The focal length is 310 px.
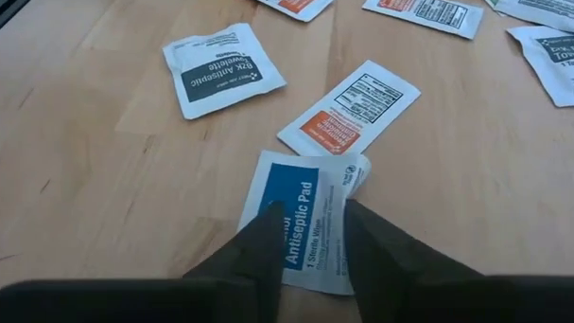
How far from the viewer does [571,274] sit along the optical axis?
0.333 ft

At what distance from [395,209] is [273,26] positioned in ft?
0.384

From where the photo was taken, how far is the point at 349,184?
11.5 centimetres

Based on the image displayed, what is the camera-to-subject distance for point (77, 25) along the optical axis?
0.174 m

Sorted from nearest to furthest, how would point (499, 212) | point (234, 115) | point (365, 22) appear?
point (499, 212)
point (234, 115)
point (365, 22)

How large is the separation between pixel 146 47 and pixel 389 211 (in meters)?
0.146

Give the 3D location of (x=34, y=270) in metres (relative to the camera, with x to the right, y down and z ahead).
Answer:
(-0.089, 0.039, 0.107)

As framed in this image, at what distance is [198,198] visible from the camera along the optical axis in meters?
0.119

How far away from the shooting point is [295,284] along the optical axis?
102 mm

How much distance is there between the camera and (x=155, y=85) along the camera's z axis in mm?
148

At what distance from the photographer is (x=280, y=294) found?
0.303 ft

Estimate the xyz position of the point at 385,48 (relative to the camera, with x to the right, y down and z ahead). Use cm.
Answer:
(5.0, -5.8, 15.6)

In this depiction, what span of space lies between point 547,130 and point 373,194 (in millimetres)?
83

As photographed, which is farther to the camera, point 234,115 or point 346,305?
point 234,115

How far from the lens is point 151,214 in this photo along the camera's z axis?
11.6 cm

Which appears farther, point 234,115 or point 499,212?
point 234,115

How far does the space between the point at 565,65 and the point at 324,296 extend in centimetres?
15.8

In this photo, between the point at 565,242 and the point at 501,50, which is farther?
the point at 501,50

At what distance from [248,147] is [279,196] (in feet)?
0.088

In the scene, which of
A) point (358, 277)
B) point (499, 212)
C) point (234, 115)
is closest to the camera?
point (358, 277)

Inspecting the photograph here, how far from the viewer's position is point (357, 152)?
123mm

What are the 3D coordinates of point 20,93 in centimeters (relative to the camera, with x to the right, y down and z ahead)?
(-13.2, -3.4, 14.9)
